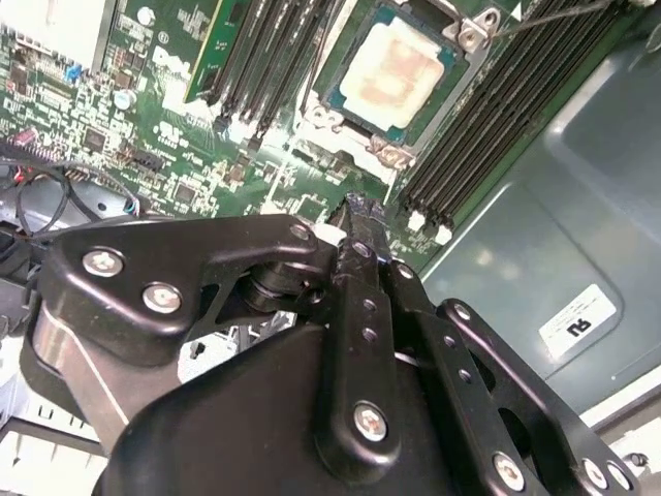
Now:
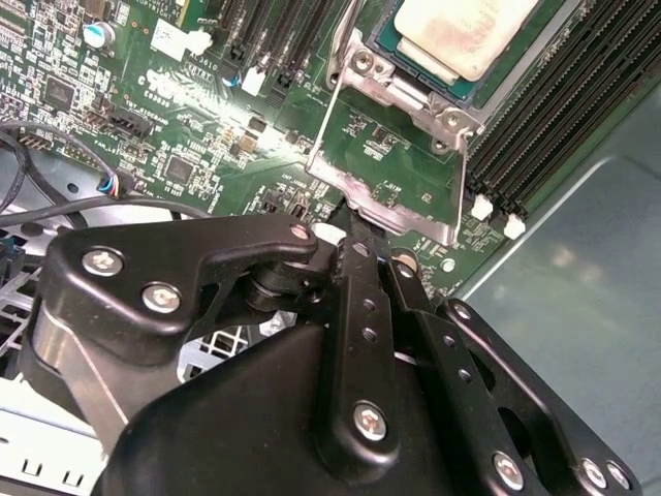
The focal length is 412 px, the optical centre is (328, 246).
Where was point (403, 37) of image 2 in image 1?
[347, 98]
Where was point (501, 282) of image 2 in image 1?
[442, 278]
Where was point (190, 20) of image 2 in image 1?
[191, 95]
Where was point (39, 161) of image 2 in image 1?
[76, 186]
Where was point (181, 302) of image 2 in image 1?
on the gripper
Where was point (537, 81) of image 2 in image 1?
[452, 125]
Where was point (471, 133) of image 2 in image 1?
[405, 165]
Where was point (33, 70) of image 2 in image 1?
[76, 123]
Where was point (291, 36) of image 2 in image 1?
[266, 97]
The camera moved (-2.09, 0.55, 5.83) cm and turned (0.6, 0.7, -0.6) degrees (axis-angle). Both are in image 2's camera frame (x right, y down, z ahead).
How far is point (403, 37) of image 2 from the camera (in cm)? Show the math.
Same point in image 1: (347, 98)
Lens distortion: small
Corrected for the turn = (347, 98) rotated by (-0.6, -0.7, 0.6) degrees = (343, 103)
Parallax in y = 103 - 37 = 66 px
Pixels from centre = 103 - 246 = -143 px
Depth = (focal length * move down - pixels from centre * move ahead) / parallax = (412 * 0.55 - (-143) * 5.83) / 66 = (226.6 - (-833.69)) / 66 = 1060.29 / 66 = 16.1 cm
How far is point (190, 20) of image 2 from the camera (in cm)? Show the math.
Same point in image 1: (191, 95)
Lens distortion: small
Corrected for the turn = (191, 95) rotated by (-0.6, -0.7, 0.6) degrees = (187, 98)
Parallax in y = 98 - 20 = 78 px
Pixels from centre = 98 - 246 = -148 px
Depth = (focal length * move down - pixels from centre * move ahead) / parallax = (412 * 0.55 - (-148) * 5.83) / 78 = (226.6 - (-862.84)) / 78 = 1089.44 / 78 = 14.0 cm
